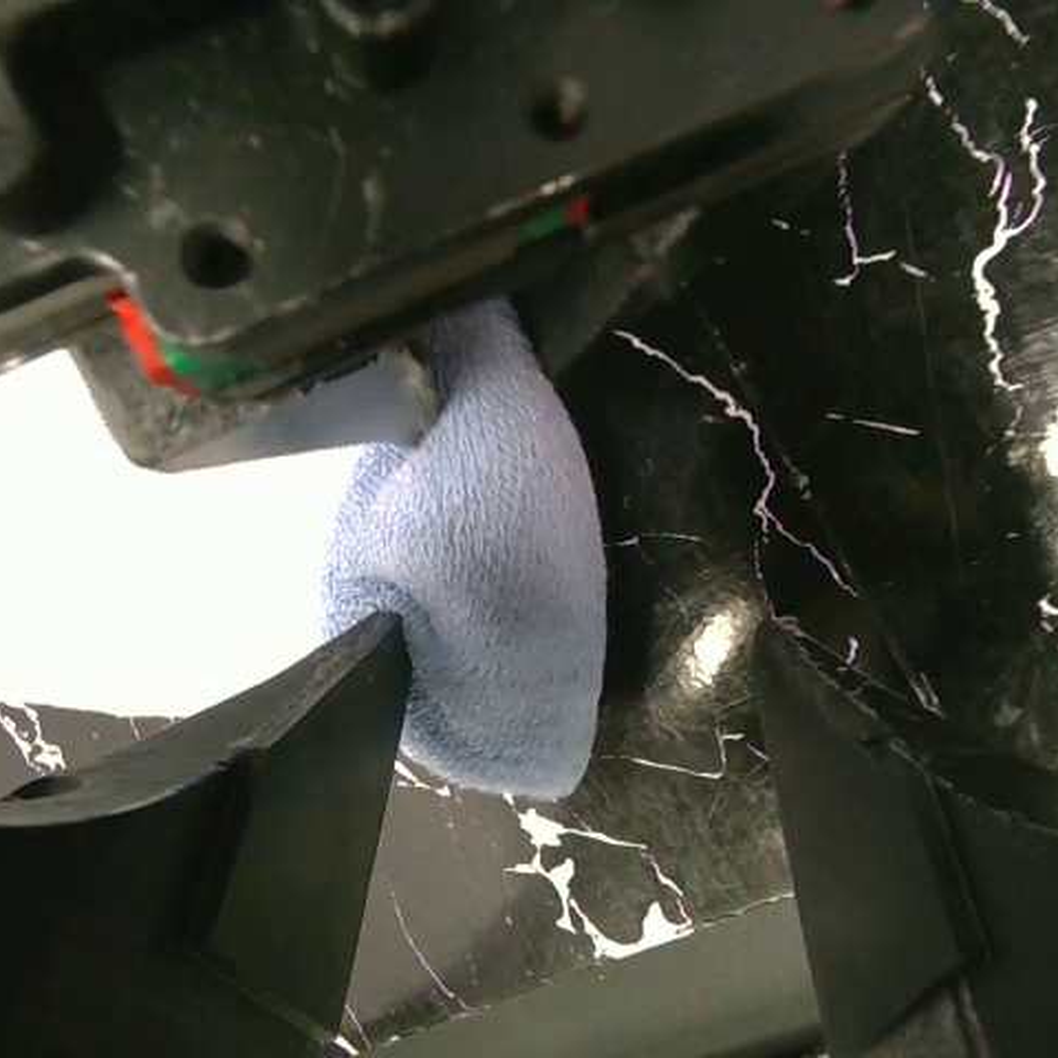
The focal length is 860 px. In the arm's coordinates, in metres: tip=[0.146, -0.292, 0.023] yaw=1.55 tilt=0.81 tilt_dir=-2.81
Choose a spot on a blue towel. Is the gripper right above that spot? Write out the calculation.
Blue towel: at (472, 508)
Where the gripper would land: (580, 648)
Gap right in the picture ≈ -0.006 m
Gap up in the picture ≈ 0.026 m
Picture right, in the arm's axes = (cos(yaw), sin(yaw)) = (cos(1.55), sin(1.55)) = (0.021, 1.000)
Picture up, in the arm's axes = (-sin(yaw), cos(yaw)) = (-1.000, 0.021)
Move = gap right × picture right + gap up × picture up = -0.006 × (0.021, 1.000) + 0.026 × (-1.000, 0.021) = (-0.026, -0.005) m
Target = tip + move = (0.146, -0.292) + (-0.026, -0.005) = (0.120, -0.297) m
Length of the move = √((-0.026)² + (-0.005)²) = 0.026 m
Lined up (within 0.02 m)? 0.026 ≥ 0.02, so no
